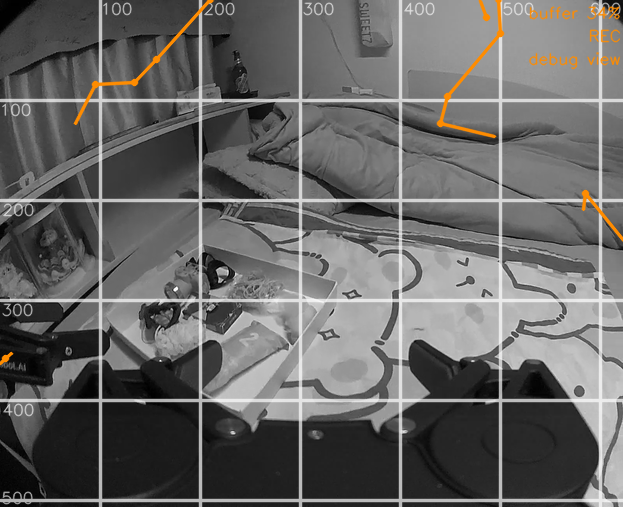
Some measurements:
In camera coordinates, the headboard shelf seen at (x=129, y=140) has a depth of 22.6 inches.
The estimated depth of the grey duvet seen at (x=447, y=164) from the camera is 27.9 inches.
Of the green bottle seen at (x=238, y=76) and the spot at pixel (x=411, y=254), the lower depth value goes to the spot at pixel (x=411, y=254).
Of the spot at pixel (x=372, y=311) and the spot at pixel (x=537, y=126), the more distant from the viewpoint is the spot at pixel (x=537, y=126).
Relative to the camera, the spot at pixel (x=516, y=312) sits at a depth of 16.2 inches.
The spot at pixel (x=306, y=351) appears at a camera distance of 16.4 inches.
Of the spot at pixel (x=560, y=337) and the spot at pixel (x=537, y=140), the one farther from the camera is the spot at pixel (x=537, y=140).
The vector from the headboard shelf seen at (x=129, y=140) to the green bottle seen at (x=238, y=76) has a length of 30.7 inches.
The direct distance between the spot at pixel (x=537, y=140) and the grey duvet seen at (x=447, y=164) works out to 17.6 inches.
